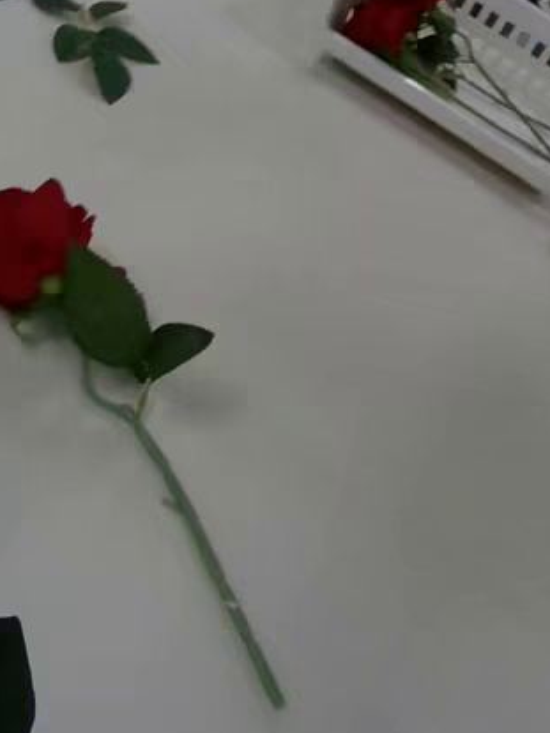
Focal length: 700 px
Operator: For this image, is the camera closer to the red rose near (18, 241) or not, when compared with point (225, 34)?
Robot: Yes.
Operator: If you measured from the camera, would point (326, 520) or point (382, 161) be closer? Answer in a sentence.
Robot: Point (326, 520) is nearer.
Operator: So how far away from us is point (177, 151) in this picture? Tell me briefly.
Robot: 0.567 m, roughly.
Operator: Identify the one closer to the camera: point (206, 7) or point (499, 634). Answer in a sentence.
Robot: Point (499, 634) is the nearer one.
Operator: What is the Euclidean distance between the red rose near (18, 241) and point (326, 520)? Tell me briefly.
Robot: 0.229 m
